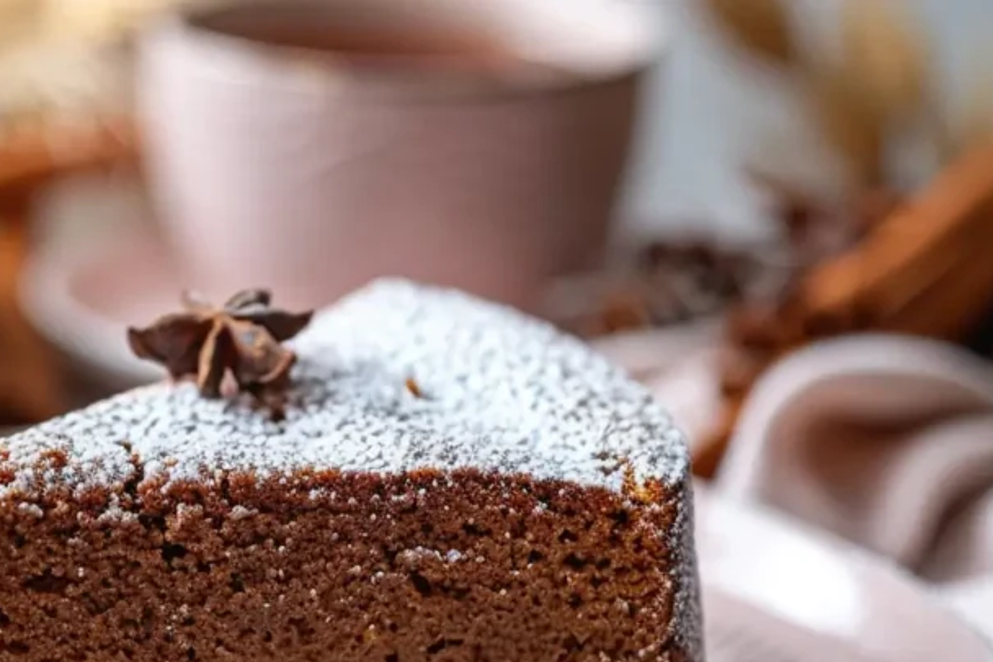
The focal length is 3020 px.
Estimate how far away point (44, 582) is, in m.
0.357
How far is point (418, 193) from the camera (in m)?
0.482
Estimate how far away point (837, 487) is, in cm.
44.4
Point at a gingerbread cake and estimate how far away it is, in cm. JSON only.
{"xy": [294, 603], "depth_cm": 36.0}
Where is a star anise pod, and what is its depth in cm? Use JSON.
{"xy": [224, 344], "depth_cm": 36.8}
